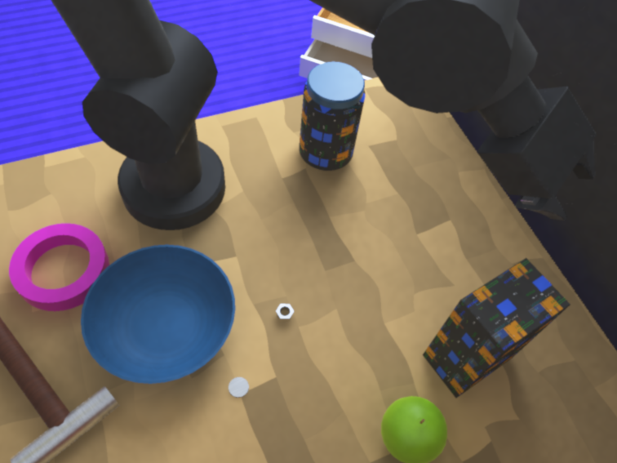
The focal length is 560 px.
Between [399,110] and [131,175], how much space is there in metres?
0.426

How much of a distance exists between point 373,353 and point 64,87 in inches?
68.71

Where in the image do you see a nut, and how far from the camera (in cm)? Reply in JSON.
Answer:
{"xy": [286, 308], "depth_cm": 69.0}

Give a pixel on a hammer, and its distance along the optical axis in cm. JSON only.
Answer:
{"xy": [42, 399], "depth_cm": 59.2}

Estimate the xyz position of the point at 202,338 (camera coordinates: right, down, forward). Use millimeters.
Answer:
(-125, 126, 660)

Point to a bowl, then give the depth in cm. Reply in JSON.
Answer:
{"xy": [157, 313], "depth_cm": 67.6}

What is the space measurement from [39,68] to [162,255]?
5.504ft

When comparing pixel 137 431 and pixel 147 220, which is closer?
pixel 137 431

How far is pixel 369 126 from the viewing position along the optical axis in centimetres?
87.2

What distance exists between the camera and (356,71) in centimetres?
73.3

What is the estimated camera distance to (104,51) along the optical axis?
542 millimetres

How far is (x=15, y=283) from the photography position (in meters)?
0.663

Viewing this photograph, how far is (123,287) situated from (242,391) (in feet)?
0.634

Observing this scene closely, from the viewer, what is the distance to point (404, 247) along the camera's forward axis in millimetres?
757

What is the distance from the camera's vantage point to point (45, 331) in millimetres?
659

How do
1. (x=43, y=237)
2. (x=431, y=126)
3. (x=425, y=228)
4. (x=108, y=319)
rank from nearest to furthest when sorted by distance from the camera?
(x=108, y=319) → (x=43, y=237) → (x=425, y=228) → (x=431, y=126)

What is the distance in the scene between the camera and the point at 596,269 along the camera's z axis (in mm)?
738

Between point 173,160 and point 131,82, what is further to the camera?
point 173,160

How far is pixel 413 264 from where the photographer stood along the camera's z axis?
74.3cm

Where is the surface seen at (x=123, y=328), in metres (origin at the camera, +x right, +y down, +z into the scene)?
(-0.219, 0.115, 0.662)
